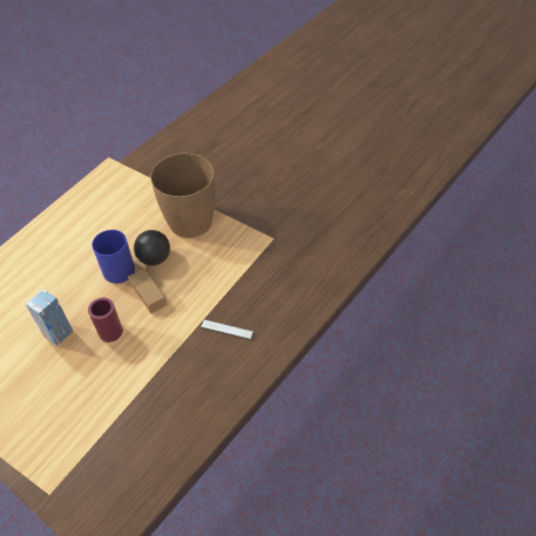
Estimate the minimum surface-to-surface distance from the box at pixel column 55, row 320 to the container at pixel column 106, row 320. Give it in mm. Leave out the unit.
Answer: 37
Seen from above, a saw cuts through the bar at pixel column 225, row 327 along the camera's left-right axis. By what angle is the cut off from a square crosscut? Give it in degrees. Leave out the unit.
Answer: 72
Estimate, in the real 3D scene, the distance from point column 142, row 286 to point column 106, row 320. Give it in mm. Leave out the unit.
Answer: 95
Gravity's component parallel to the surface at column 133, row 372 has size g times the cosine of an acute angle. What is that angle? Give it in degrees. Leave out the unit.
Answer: 90
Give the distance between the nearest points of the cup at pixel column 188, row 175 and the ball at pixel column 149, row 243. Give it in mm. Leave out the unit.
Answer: 24
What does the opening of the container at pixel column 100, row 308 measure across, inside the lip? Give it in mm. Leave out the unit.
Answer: 28
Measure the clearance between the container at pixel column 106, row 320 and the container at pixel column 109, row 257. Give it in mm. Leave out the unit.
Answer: 71
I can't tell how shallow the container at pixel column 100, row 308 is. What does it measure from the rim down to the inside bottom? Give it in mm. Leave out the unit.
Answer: 55
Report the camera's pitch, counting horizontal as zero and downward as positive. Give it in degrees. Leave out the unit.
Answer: 51
